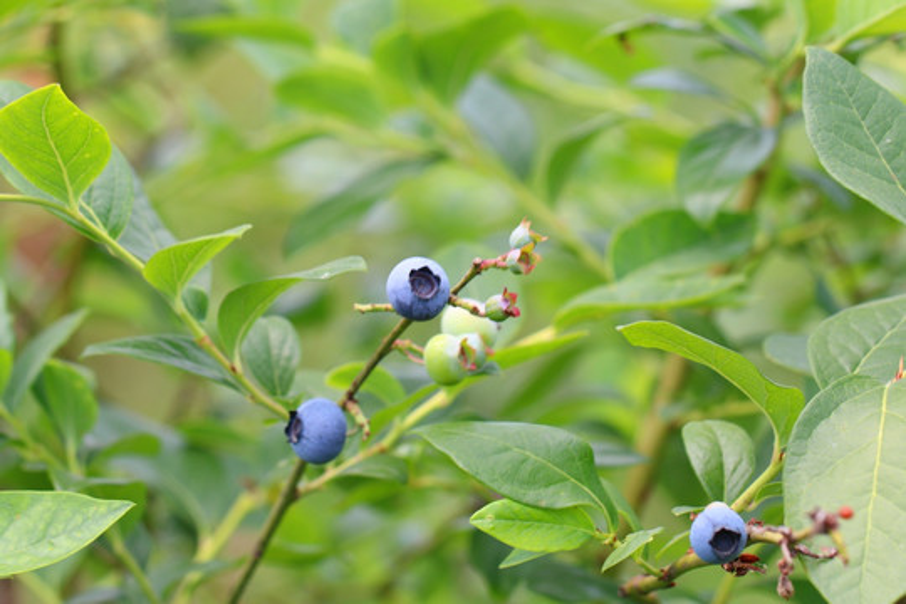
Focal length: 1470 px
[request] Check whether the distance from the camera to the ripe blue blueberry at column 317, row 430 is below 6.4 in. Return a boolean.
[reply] false
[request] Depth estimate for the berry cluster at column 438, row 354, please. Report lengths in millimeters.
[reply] Roughly 301 mm.
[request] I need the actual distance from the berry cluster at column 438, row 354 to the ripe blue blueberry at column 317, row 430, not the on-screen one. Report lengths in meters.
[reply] Around 0.03 m.
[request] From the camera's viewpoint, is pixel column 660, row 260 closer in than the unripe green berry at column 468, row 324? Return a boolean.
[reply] false
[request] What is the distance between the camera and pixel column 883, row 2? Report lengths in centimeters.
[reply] I'd say 34 cm.
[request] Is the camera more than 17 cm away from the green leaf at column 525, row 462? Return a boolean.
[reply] true
